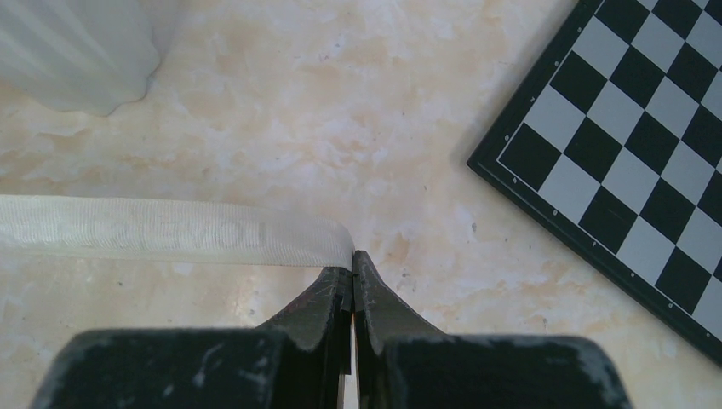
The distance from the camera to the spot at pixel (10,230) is 137 mm.
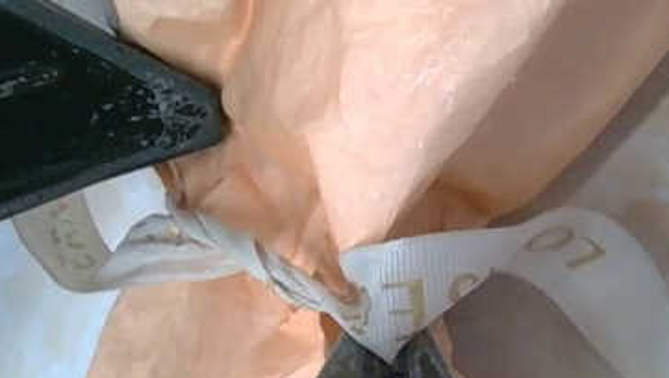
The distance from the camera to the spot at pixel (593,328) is 162 mm.
